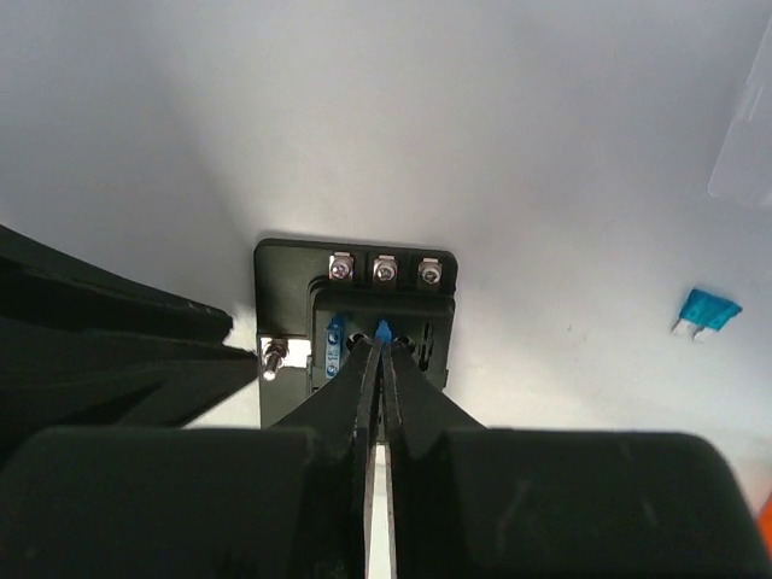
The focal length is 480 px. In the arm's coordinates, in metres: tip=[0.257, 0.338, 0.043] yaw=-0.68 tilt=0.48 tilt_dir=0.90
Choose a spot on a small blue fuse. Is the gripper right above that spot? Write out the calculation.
Small blue fuse: at (384, 328)
Spot straight below the gripper: (372, 332)
Gap right in the picture ~ 0.005 m
Gap up in the picture ~ 0.004 m
Picture right, in the arm's axes = (cos(yaw), sin(yaw)) = (cos(-0.68), sin(-0.68)) = (0.778, -0.629)
Picture up, in the arm's axes = (-sin(yaw), cos(yaw)) = (0.629, 0.778)
Move = gap right * picture right + gap up * picture up = 0.005 * (0.778, -0.629) + 0.004 * (0.629, 0.778) = (0.006, 0.000) m
Goal = tip + move = (0.257, 0.338) + (0.006, 0.000) = (0.263, 0.338) m
Distance to move = sqrt(0.006**2 + 0.000**2) = 0.006 m
Lined up (within 0.02 m)? 0.006 < 0.02, so yes
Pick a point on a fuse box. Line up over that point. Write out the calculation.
Fuse box: at (356, 275)
Spot straight below the gripper: (372, 332)
Gap right in the picture ~ -0.005 m
Gap up in the picture ~ 0.015 m
Picture right, in the arm's axes = (cos(yaw), sin(yaw)) = (cos(-0.68), sin(-0.68)) = (0.778, -0.629)
Picture up, in the arm's axes = (-sin(yaw), cos(yaw)) = (0.629, 0.778)
Move = gap right * picture right + gap up * picture up = -0.005 * (0.778, -0.629) + 0.015 * (0.629, 0.778) = (0.006, 0.015) m
Goal = tip + move = (0.257, 0.338) + (0.006, 0.015) = (0.263, 0.353) m
Distance to move = sqrt(0.006**2 + 0.015**2) = 0.016 m
Lined up to begin with (within 0.02 m)? 0.016 < 0.02, so yes
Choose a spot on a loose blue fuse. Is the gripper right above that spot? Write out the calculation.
Loose blue fuse: at (707, 311)
Spot straight below the gripper: (372, 332)
Gap right in the picture ~ 0.124 m
Gap up in the picture ~ 0.000 m
Picture right, in the arm's axes = (cos(yaw), sin(yaw)) = (cos(-0.68), sin(-0.68)) = (0.778, -0.629)
Picture up, in the arm's axes = (-sin(yaw), cos(yaw)) = (0.629, 0.778)
Move = gap right * picture right + gap up * picture up = 0.124 * (0.778, -0.629) + 0.000 * (0.629, 0.778) = (0.096, -0.078) m
Goal = tip + move = (0.257, 0.338) + (0.096, -0.078) = (0.353, 0.260) m
Distance to move = sqrt(0.096**2 + (-0.078)**2) = 0.124 m
Lined up (within 0.02 m)? 0.124 >= 0.02, so no
